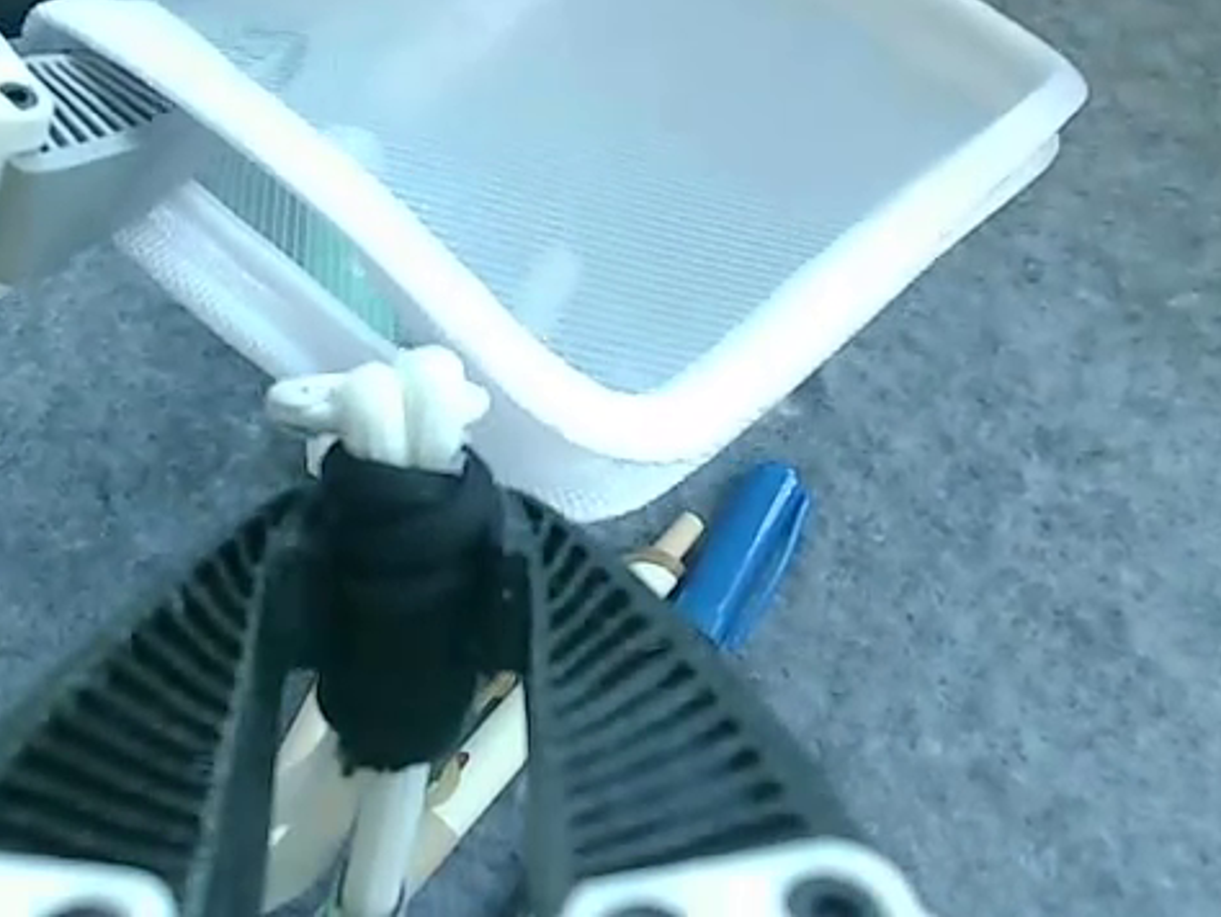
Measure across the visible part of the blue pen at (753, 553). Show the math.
Actual size ≈ 1.8 cm
Edges: (706, 527), (784, 571)
Size in the image = √((784 - 706)² + (571 - 527)²) = 90 px
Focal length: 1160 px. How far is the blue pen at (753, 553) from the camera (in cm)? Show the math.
Depth = focal length · actual size / size in the image = 1160 · 1.8 / 90 = 23.2 cm
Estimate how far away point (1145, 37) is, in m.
0.315
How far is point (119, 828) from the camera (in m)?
0.080
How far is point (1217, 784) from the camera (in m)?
0.223
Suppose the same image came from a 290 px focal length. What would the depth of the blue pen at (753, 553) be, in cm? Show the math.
Depth = focal length · actual size / size in the image = 290 · 1.8 / 90 = 5.8 cm
